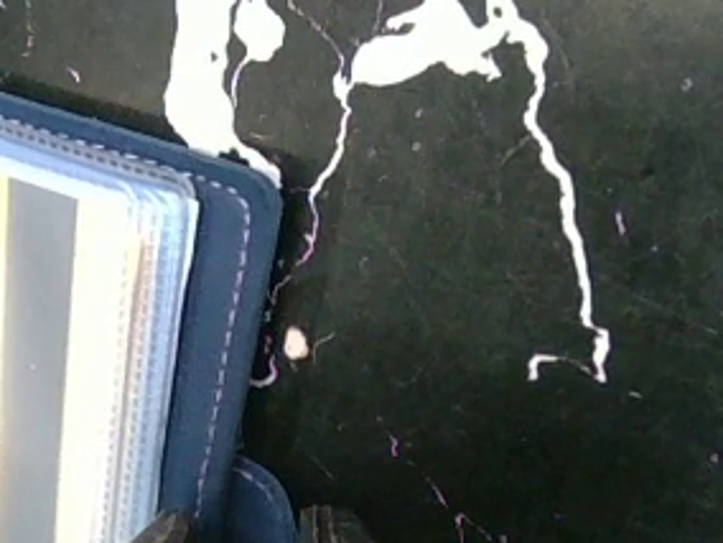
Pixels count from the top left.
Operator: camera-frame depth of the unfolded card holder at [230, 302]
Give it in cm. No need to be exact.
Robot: 14 cm
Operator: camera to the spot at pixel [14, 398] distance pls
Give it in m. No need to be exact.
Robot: 0.15 m
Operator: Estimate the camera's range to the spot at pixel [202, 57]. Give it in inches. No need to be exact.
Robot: 6 in
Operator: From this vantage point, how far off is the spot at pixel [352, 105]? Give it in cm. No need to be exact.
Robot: 13 cm
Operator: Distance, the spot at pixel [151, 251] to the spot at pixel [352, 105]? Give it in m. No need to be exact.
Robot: 0.03 m
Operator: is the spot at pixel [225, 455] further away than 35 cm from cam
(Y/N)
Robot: N
